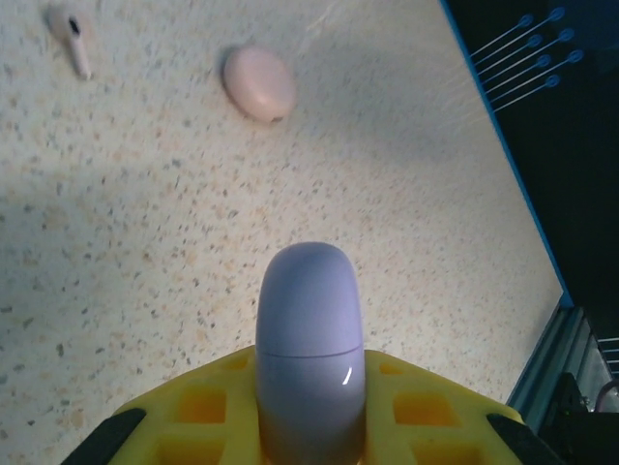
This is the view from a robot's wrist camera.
In this image, the depth of the purple charging case at (309, 330) is roughly 0.065 m.
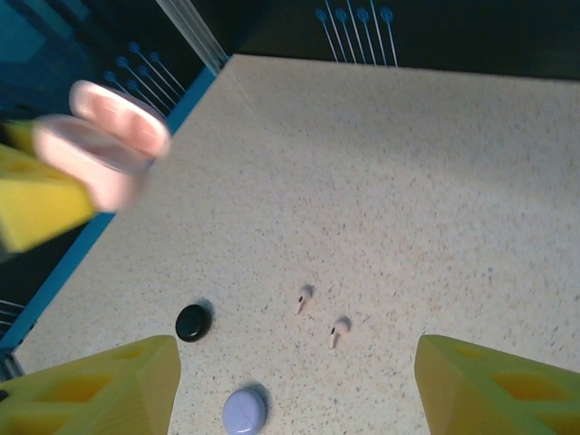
In this image, the depth of the black round case at (193, 321) is roughly 0.459 m.
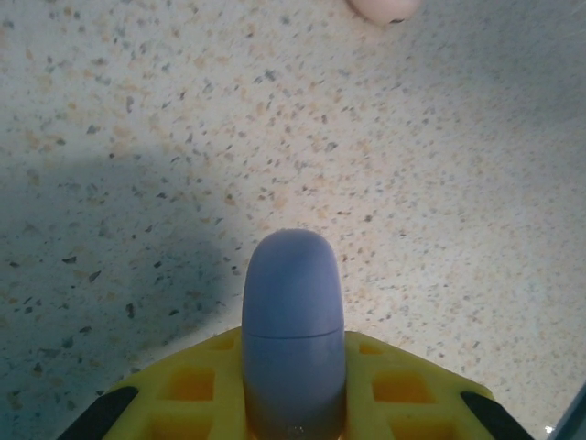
In this image, the depth of the closed purple charging case at (293, 313) is roughly 0.066 m.
